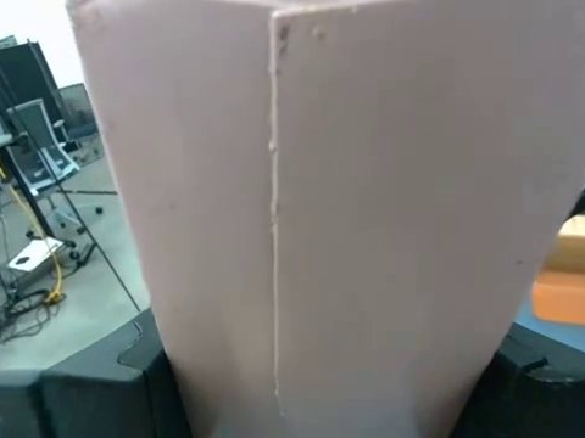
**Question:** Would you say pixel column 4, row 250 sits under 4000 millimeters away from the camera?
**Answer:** yes

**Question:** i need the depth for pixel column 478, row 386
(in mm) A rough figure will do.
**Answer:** 67 millimeters

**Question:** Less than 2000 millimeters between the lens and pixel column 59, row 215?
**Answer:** no

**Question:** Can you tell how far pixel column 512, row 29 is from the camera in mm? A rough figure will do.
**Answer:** 39 millimeters

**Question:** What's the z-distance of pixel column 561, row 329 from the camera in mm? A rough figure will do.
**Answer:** 573 millimeters

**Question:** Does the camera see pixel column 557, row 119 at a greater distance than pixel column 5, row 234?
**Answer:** no

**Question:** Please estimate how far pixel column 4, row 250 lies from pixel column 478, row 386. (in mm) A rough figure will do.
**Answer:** 3612 millimeters

